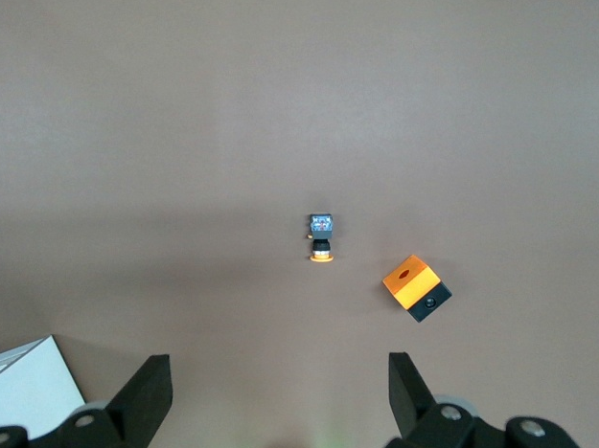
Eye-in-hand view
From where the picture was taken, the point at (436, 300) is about fifty-eight centimetres away.
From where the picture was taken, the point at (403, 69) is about fifty-eight centimetres away.
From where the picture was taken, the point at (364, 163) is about sixty-one centimetres away.
